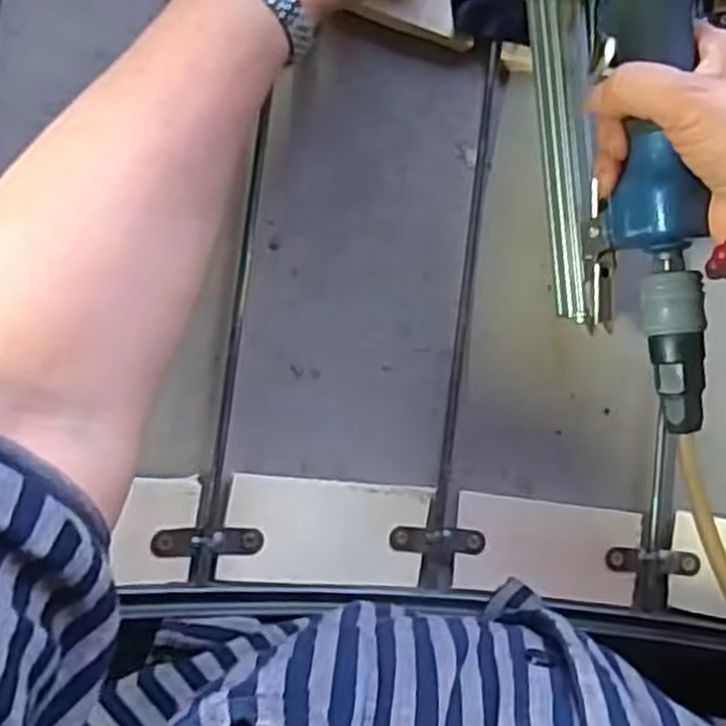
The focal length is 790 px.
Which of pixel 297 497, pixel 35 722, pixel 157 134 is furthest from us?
pixel 297 497

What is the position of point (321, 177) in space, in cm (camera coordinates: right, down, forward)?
(-1.8, -9.7, 42.5)

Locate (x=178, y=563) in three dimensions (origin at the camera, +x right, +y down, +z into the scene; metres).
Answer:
(-0.078, 0.090, 0.384)

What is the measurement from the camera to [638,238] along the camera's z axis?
1.040ft

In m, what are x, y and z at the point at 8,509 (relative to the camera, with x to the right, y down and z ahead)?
(-0.081, 0.034, 0.210)

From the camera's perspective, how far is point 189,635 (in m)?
0.37

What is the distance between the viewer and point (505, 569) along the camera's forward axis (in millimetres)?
410

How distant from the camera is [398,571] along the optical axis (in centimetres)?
41.1

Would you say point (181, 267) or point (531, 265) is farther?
point (531, 265)

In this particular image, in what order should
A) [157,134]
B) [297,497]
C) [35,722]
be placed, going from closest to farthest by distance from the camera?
[35,722], [157,134], [297,497]

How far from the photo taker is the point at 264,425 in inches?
16.14

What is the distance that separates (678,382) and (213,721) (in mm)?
222

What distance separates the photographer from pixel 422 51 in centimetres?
43.1

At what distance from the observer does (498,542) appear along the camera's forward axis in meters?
0.41

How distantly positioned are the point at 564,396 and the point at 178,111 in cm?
24.2

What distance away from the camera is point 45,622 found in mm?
221

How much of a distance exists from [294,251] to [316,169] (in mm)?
45

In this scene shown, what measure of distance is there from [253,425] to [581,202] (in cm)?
19.5

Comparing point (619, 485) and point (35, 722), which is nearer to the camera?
point (35, 722)

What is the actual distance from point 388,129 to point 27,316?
0.24m

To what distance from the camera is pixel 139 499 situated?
1.240 ft

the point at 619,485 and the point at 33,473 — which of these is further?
the point at 619,485

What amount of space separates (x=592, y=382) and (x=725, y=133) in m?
0.18
